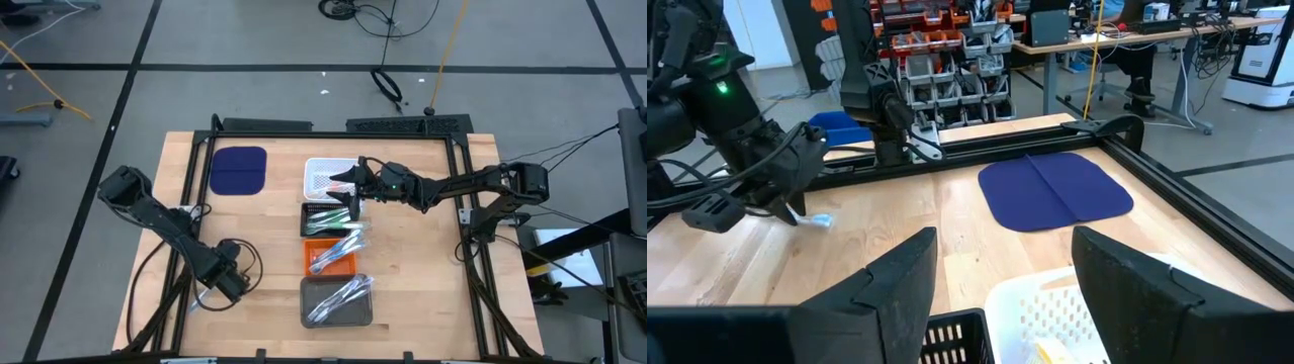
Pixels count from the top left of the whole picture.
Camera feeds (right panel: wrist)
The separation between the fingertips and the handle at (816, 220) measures 42.0 centimetres.
